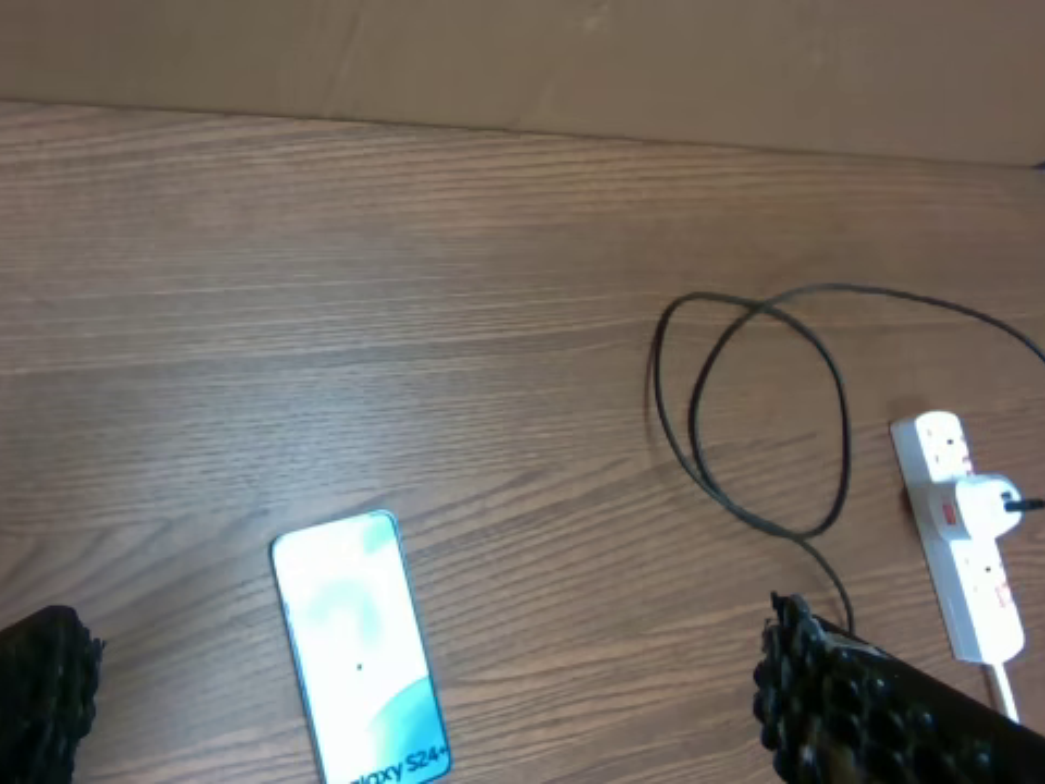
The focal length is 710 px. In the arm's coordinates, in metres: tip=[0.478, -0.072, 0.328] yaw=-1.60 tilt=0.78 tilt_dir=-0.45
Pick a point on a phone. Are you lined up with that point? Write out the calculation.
Phone: at (338, 558)
Going straight down, the gripper lands at: (210, 587)
Error right in the picture ≈ 0.070 m
Error up in the picture ≈ 0.017 m
Picture right, in the arm's axes = (cos(yaw), sin(yaw)) = (cos(-1.60), sin(-1.60)) = (-0.029, -1.000)
Picture up, in the arm's axes = (-sin(yaw), cos(yaw)) = (1.000, -0.029)
Move = error right × picture right + error up × picture up = 0.070 × (-0.029, -1.000) + 0.017 × (1.000, -0.029) = (0.015, -0.070) m
New position = tip + move = (0.478, -0.072) + (0.015, -0.070) = (0.493, -0.142) m
Distance to move = √(0.015² + (-0.070)²) = 0.072 m
Lined up (within 0.02 m)? 0.072 ≥ 0.02, so no
